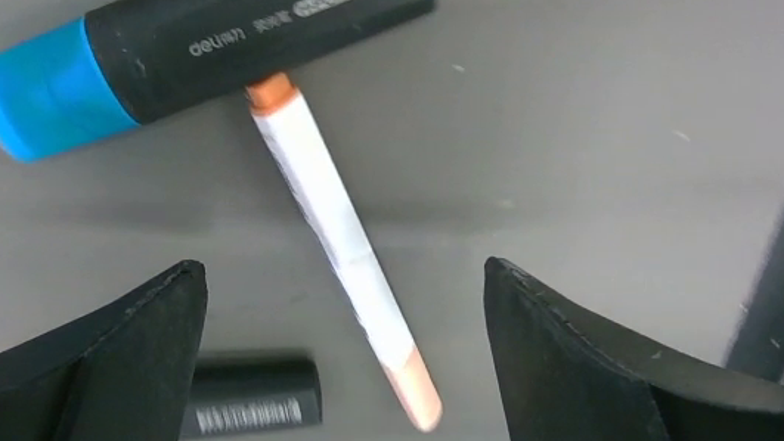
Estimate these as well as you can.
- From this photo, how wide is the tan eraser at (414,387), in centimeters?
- 1.1 cm
